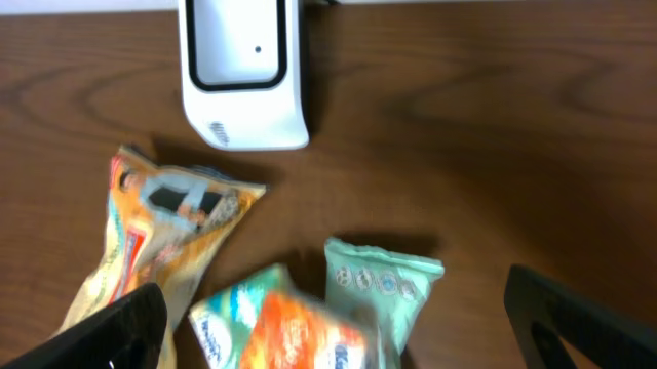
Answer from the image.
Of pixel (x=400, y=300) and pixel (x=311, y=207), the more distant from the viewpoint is pixel (x=311, y=207).
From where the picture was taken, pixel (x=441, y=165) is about 27cm away.
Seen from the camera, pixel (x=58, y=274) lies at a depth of 29cm.
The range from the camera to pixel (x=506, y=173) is 26cm.
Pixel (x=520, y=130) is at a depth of 26cm.
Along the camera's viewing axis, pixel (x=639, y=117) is 25cm out.
